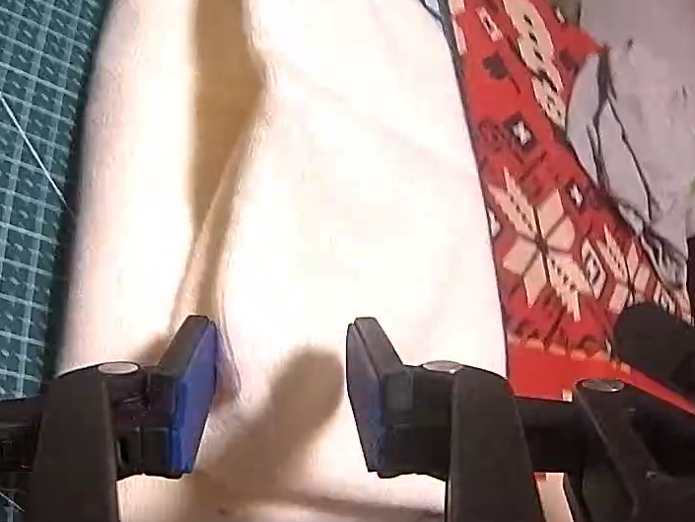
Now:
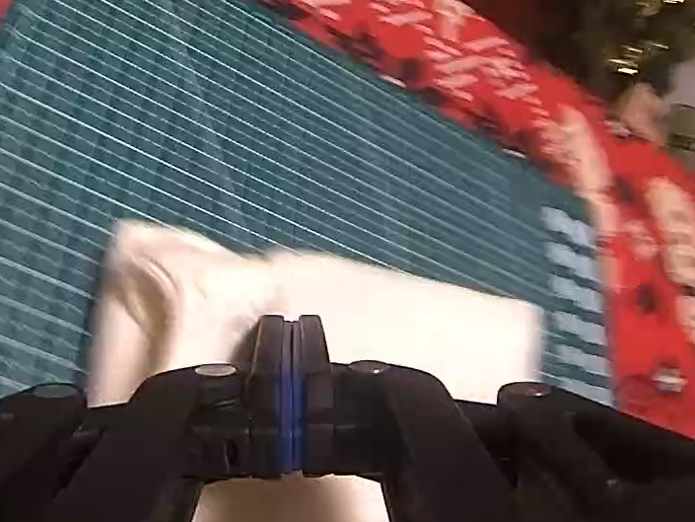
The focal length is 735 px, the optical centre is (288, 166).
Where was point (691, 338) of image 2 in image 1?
[542, 113]
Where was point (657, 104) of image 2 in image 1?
out of view
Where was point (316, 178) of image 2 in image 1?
out of view
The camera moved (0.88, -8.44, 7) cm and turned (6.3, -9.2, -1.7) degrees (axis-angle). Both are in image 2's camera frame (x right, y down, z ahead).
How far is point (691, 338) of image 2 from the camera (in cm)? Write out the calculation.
In image 1: (542, 113)
Lens distortion: too large to triangulate
Depth by eye ~ 38.9 cm
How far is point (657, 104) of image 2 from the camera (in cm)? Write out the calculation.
In image 1: out of view, so can't triangulate
Depth by eye ~ 140.9 cm
